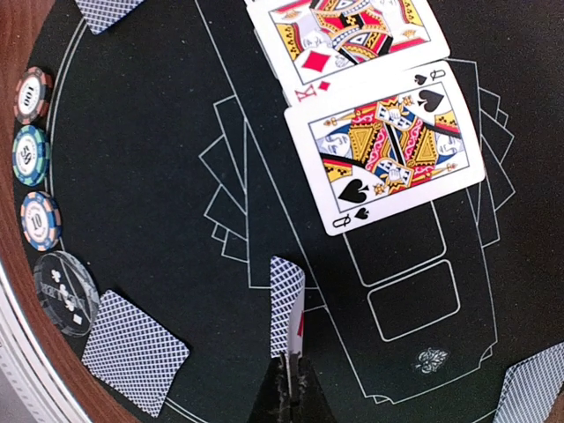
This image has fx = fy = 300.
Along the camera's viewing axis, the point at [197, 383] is 16 cm out.
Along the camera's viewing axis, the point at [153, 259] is 15 cm out.
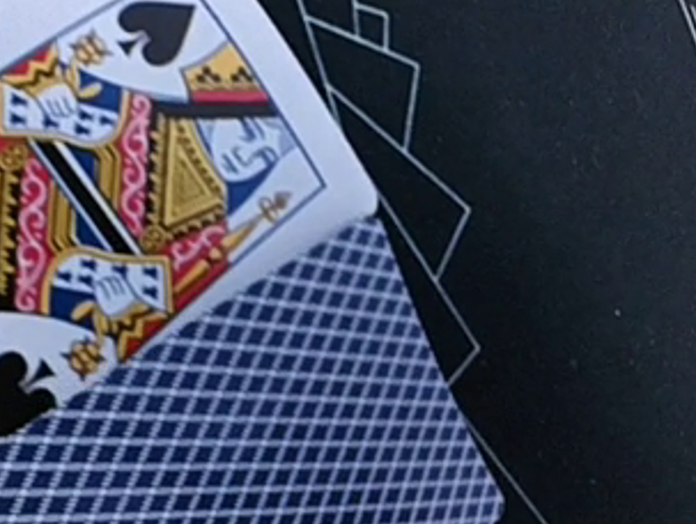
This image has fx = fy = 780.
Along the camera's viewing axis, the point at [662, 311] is 18 cm out.
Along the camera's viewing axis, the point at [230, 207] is 12 cm out.
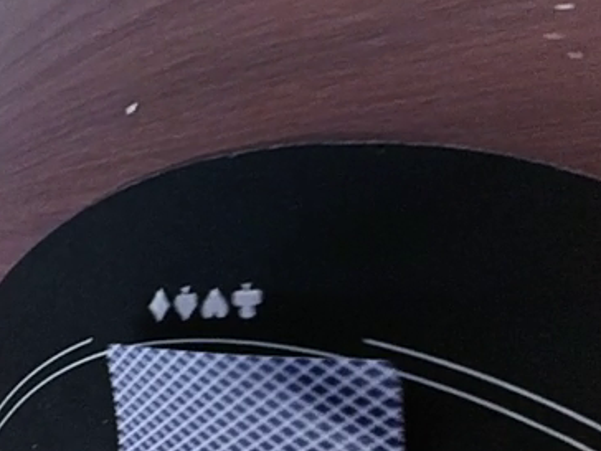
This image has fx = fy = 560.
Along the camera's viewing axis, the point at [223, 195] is 16 cm out.
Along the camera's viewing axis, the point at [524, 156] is 12 cm out.
